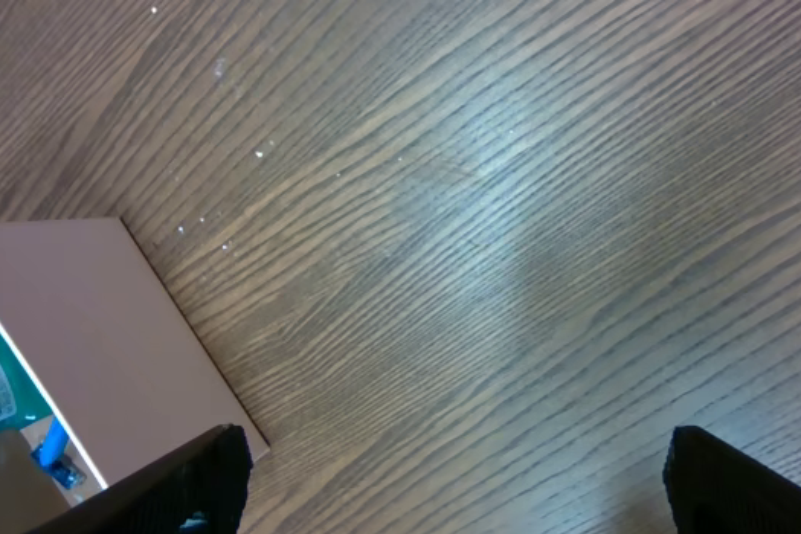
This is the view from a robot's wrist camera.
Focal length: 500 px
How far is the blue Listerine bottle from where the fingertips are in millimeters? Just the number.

355

